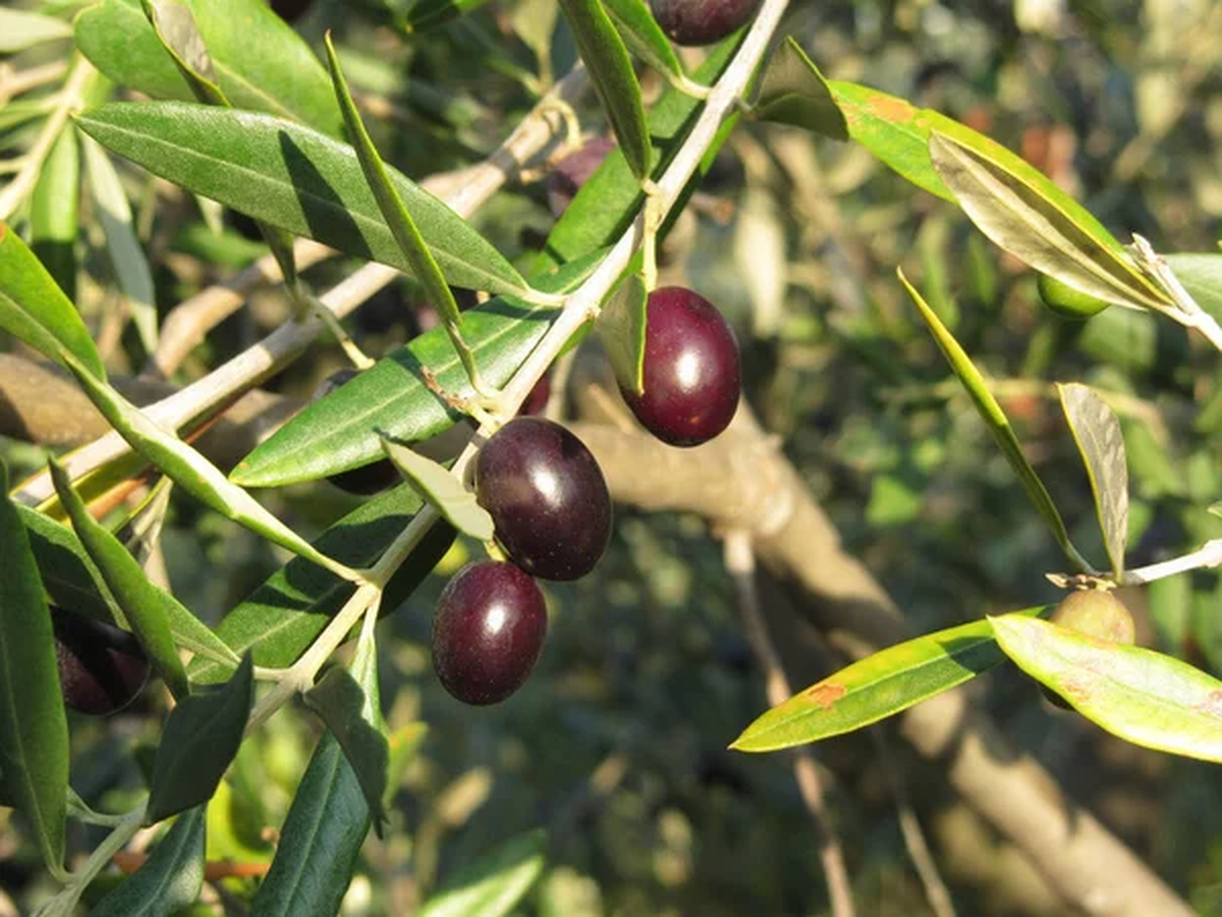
Side to side, the width of the green leaf @ <294, 184> is about 0.5 inches.
The estimate for the length of the dark purple olive @ <544, 498> is 0.8 inches.
As the crow flies, the green olive @ <1068, 298> to the green leaf @ <294, 184> is 3.9 inches.
The estimated length of the green leaf @ <294, 184> is 2.3 inches.
